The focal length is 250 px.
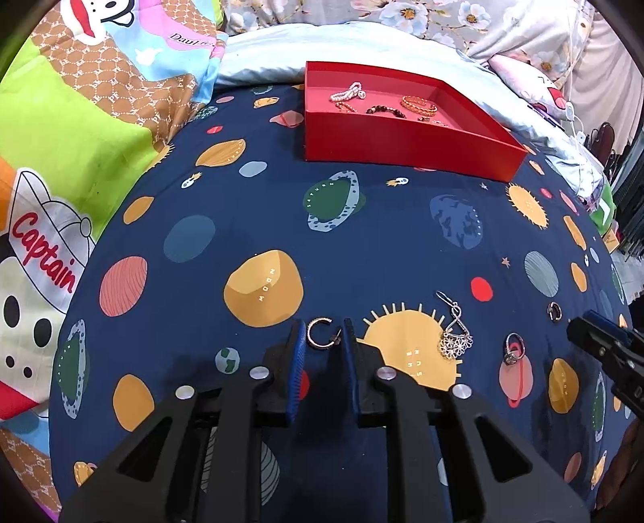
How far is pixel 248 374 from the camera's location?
75 mm

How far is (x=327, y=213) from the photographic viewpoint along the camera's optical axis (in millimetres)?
172

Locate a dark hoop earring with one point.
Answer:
(554, 311)

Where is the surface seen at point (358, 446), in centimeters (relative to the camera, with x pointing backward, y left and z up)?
(-9.5, -1.8, -9.0)

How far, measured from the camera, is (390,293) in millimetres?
141

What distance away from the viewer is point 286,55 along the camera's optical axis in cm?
34.8

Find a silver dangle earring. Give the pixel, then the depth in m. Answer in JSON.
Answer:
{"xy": [454, 334], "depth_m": 0.129}

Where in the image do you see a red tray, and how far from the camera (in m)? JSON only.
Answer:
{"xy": [402, 151], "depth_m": 0.196}

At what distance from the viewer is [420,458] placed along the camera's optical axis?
0.042 metres

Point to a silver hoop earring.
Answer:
[318,333]

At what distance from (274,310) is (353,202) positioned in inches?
3.86

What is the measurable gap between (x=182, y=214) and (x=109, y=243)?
0.250ft

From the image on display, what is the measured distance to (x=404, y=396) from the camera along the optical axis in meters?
0.065

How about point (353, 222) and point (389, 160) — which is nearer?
point (353, 222)

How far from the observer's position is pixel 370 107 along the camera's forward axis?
0.953 ft

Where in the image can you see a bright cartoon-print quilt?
(60, 161)

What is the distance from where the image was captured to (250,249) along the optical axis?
0.499ft

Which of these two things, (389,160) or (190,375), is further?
(389,160)

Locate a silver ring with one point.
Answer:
(513, 349)

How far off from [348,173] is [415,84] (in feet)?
0.958

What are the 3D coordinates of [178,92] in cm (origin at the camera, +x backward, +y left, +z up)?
(-24.3, 20.1, 23.6)

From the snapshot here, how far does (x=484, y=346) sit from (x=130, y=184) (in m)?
0.336

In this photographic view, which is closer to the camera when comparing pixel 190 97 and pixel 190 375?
pixel 190 375
